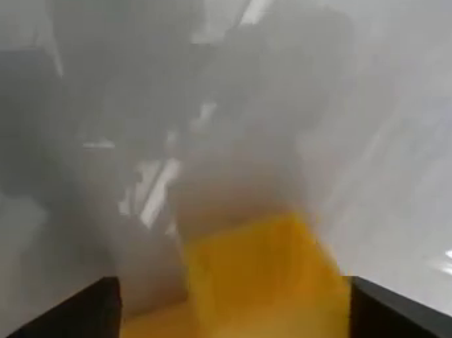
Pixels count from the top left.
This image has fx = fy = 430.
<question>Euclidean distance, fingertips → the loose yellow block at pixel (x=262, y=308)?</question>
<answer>16 millimeters</answer>
